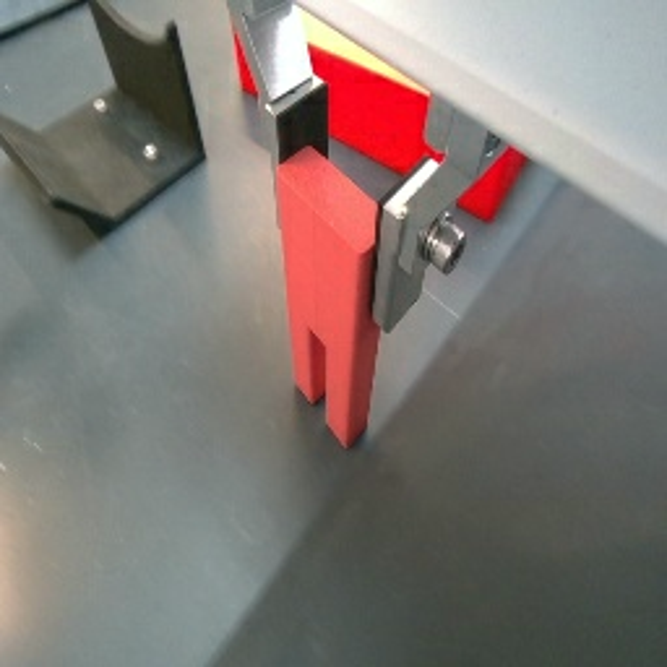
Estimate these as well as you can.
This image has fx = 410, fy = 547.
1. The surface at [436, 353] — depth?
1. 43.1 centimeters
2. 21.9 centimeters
2.
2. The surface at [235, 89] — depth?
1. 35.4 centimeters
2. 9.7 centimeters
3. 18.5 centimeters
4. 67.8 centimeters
1.
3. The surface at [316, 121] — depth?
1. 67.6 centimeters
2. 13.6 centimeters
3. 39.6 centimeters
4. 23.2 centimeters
2.
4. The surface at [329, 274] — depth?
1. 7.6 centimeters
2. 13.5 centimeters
2.
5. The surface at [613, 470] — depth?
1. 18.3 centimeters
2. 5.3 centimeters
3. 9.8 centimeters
1.
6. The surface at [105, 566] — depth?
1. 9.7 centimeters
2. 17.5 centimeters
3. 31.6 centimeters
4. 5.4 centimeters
2.
